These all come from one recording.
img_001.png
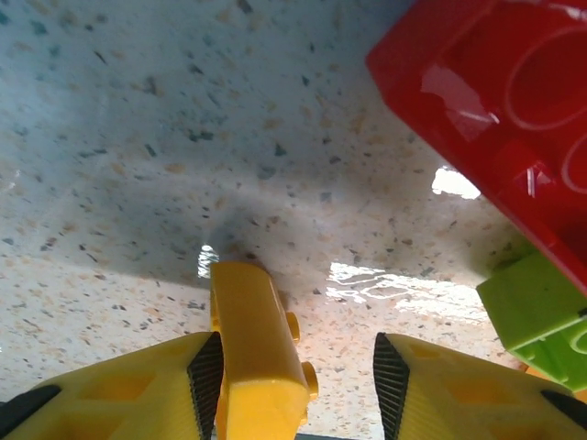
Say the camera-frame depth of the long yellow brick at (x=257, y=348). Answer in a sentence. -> The camera depth at the long yellow brick at (x=257, y=348) is 7 centimeters.
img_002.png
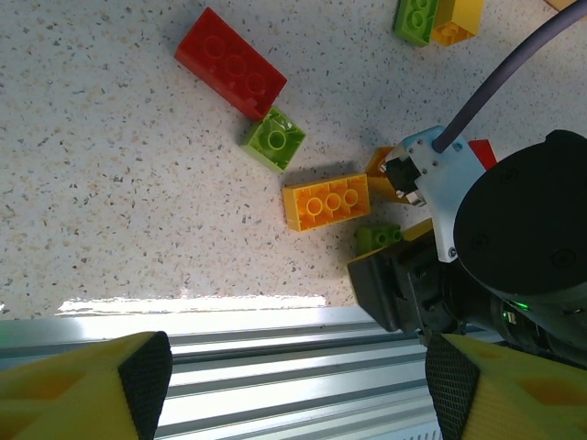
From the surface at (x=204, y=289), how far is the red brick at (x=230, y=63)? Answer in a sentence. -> The direct distance between the surface at (x=204, y=289) and the red brick at (x=230, y=63) works out to 15 centimeters.
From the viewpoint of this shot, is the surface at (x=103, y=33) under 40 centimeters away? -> Yes.
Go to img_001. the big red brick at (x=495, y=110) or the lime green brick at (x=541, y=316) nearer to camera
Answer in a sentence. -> Of the big red brick at (x=495, y=110) and the lime green brick at (x=541, y=316), nearest the camera position is the big red brick.
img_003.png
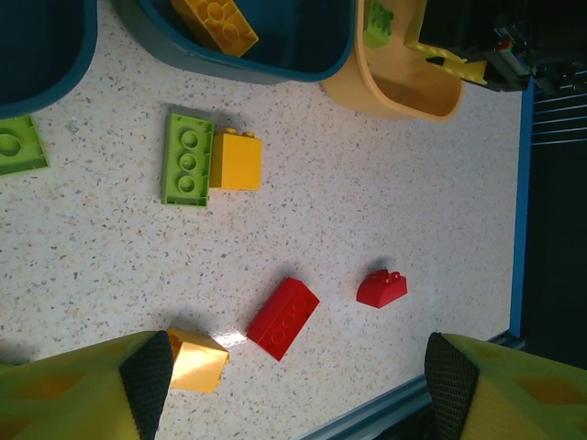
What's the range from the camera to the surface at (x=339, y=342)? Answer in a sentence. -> From the lens, the surface at (x=339, y=342) is about 37 centimeters away.
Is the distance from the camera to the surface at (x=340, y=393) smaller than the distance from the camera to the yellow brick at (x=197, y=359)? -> No.
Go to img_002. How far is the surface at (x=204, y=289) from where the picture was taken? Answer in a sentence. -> The surface at (x=204, y=289) appears at a camera distance of 25 centimeters.
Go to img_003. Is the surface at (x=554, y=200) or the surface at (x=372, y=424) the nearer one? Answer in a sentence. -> Of the two, the surface at (x=554, y=200) and the surface at (x=372, y=424), the one nearest the camera is the surface at (x=372, y=424).
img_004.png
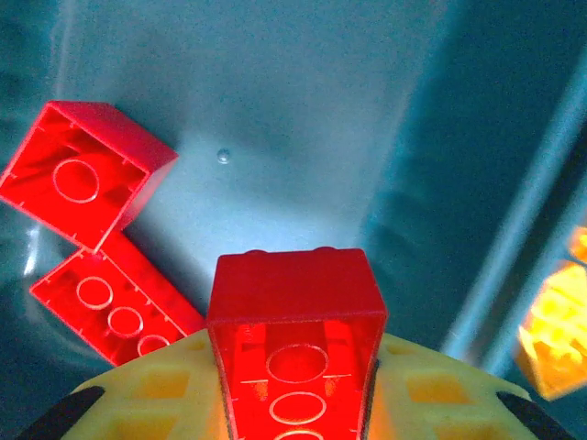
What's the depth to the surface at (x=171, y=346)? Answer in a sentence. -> Relative to the camera, the surface at (x=171, y=346) sits at a depth of 8 centimeters.
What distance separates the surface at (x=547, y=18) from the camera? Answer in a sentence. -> Seen from the camera, the surface at (x=547, y=18) lies at a depth of 10 centimeters.
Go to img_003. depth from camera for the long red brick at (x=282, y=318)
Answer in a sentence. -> The camera is separated from the long red brick at (x=282, y=318) by 30 centimeters.
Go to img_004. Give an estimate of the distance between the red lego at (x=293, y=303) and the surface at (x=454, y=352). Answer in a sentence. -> The distance separating the red lego at (x=293, y=303) and the surface at (x=454, y=352) is roughly 7 centimeters.
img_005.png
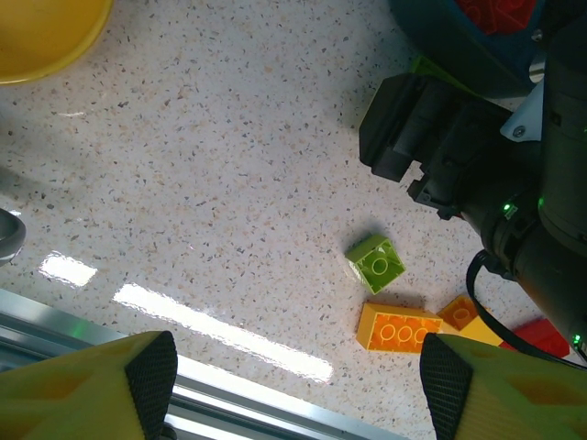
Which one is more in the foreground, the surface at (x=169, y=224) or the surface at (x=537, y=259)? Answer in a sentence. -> Of the surface at (x=169, y=224) and the surface at (x=537, y=259), nearest the camera position is the surface at (x=537, y=259).
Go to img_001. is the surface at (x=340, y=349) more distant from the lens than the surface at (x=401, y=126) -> Yes.
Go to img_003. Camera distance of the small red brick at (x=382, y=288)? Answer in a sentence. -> The picture puts the small red brick at (x=382, y=288) at a depth of 37 centimeters.
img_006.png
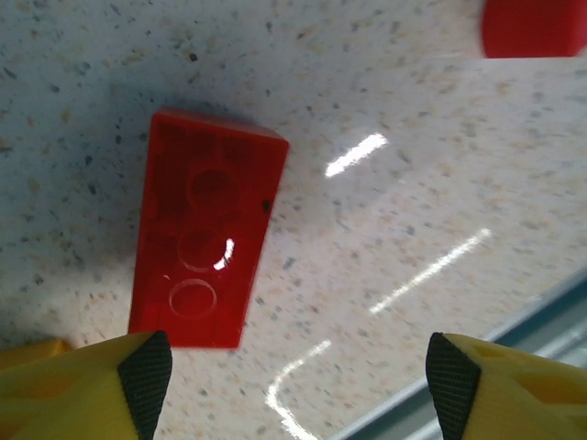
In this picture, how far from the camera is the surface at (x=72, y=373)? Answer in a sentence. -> The estimated depth of the surface at (x=72, y=373) from the camera is 7 centimeters.
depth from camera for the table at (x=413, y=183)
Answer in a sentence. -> The camera is separated from the table at (x=413, y=183) by 13 centimeters.
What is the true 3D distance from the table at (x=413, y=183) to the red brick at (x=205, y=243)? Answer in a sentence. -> The red brick at (x=205, y=243) lies at a distance from the table at (x=413, y=183) of about 8 centimeters.
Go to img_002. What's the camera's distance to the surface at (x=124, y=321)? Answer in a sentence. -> The camera sees the surface at (x=124, y=321) at a depth of 23 centimeters.
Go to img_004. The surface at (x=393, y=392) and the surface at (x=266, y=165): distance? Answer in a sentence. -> Between the surface at (x=393, y=392) and the surface at (x=266, y=165), the distance is 10 centimeters.
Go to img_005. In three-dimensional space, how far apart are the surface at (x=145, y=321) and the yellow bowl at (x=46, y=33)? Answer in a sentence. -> The direct distance between the surface at (x=145, y=321) and the yellow bowl at (x=46, y=33) works out to 18 centimeters.
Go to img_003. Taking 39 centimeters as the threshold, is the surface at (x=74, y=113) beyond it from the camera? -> No.
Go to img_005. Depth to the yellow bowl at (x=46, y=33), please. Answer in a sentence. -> The yellow bowl at (x=46, y=33) appears at a camera distance of 20 centimeters.
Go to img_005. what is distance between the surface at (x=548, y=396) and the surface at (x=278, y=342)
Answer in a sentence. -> From the surface at (x=548, y=396) to the surface at (x=278, y=342) it is 23 centimeters.
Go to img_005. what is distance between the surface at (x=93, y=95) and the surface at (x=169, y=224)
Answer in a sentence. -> The vector from the surface at (x=93, y=95) to the surface at (x=169, y=224) has a length of 9 centimeters.
